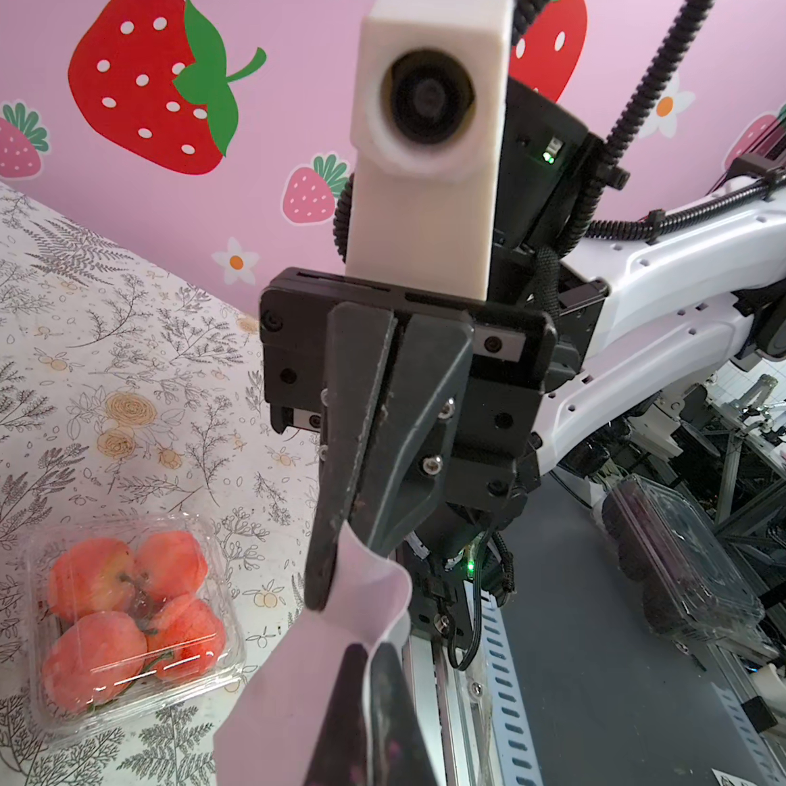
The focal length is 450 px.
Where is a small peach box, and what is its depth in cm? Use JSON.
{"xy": [131, 620], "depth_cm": 22.9}
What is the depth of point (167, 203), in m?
0.56
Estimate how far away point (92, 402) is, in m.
0.36
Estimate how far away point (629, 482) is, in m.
0.61
